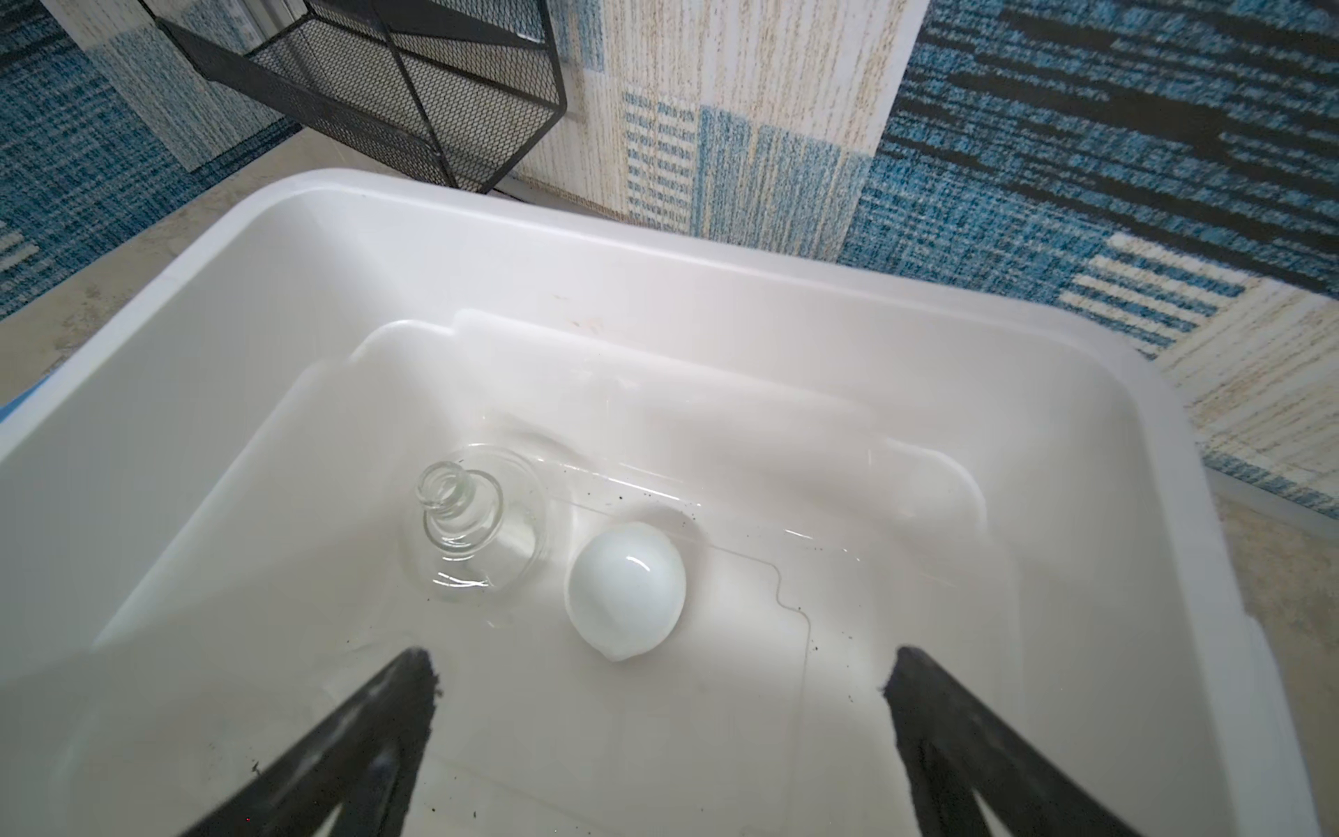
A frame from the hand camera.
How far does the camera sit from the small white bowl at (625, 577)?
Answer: 10.7 in
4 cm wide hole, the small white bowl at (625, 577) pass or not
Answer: No
